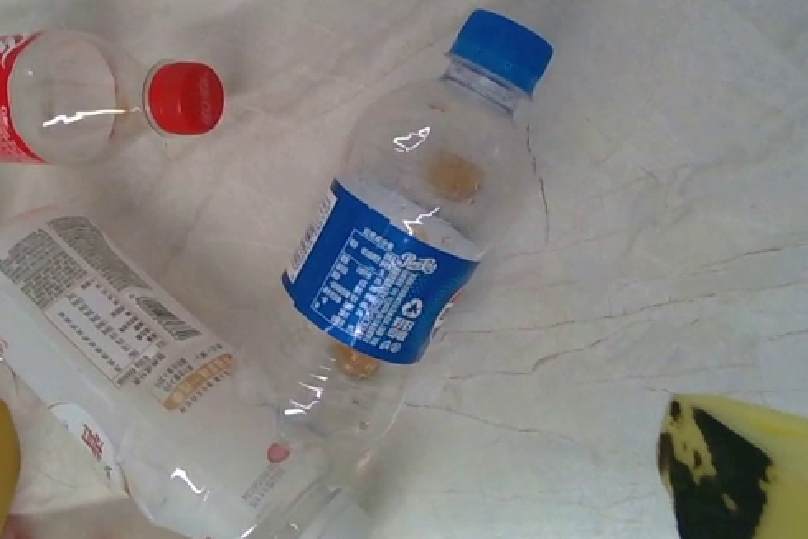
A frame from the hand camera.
> Would shifting the gripper to the right, as the camera sees it, shrink its sideways misalignment with the white-label bottle at x=117, y=333?
no
> From the camera, which is not to the left of the other, the blue bottle at x=408, y=234 or the white-label bottle at x=117, y=333?
the blue bottle
> If a horizontal line swept down the image from its top edge, which would it touch first, the blue bottle at x=408, y=234 or the white-label bottle at x=117, y=333?
the blue bottle
